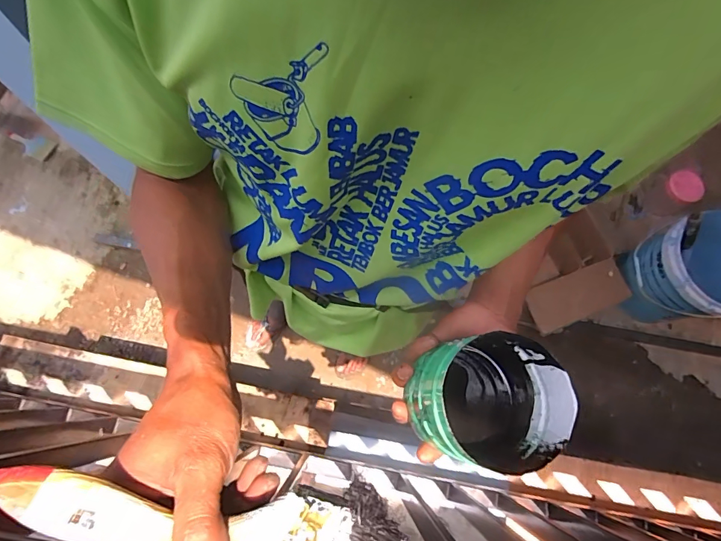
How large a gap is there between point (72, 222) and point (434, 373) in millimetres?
1673

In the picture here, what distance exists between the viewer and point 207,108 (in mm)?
255

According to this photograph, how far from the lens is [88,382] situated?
36.53 inches

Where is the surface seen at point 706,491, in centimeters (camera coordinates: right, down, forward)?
(78.3, 50.0, 92.4)

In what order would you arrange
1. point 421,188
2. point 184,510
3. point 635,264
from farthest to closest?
1. point 635,264
2. point 421,188
3. point 184,510

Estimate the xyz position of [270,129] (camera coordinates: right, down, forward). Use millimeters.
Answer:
(-57, -88, 255)

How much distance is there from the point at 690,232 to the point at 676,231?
32mm

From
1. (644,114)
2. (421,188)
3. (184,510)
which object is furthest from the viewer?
(421,188)

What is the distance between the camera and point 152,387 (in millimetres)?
921

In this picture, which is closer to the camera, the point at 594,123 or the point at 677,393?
the point at 594,123

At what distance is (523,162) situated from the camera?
249 mm

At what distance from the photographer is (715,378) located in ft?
4.752

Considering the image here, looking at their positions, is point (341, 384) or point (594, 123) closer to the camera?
point (594, 123)

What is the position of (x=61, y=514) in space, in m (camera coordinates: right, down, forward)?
(-0.136, 0.111, 0.184)

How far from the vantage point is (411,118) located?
0.236 m

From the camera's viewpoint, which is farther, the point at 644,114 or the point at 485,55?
the point at 644,114

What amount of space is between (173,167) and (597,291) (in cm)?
146.5

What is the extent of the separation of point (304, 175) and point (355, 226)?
82 millimetres

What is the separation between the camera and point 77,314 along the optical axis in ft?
4.791

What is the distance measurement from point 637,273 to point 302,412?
1.181 m

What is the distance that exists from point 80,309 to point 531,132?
1.660 m

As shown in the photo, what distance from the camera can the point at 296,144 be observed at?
0.844ft

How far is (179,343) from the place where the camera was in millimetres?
275
